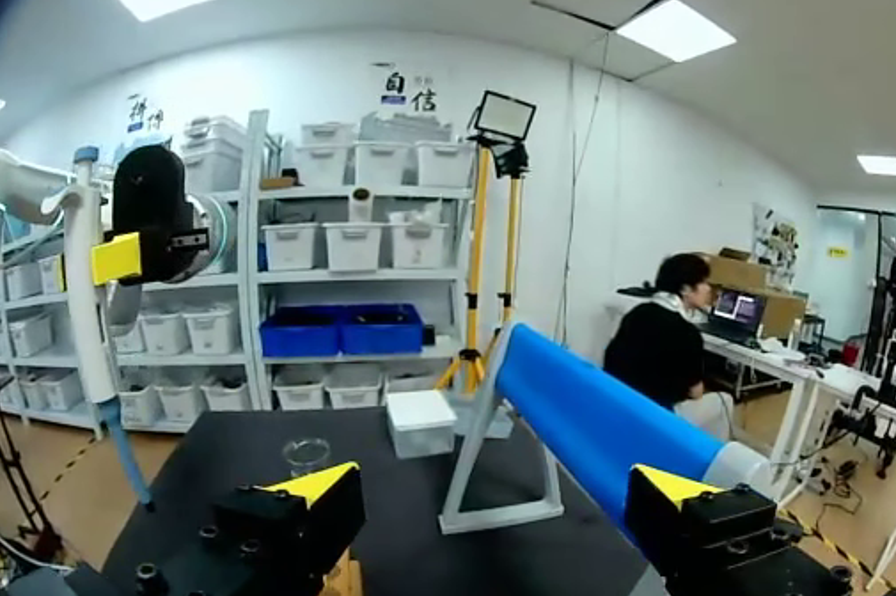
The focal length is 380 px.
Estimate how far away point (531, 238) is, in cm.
253.3
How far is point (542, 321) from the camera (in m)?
2.713
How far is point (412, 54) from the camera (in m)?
1.931
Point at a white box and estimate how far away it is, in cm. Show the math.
Location: (421, 419)
Edges: (390, 427), (455, 420)
Apparent span = sqrt((455 - 390)^2 + (427 - 420)^2) = 65 px
Real span ≈ 10.6 cm
Distance = focal length * real span / apparent span = 380 * 10.6 / 65 = 62.0 cm
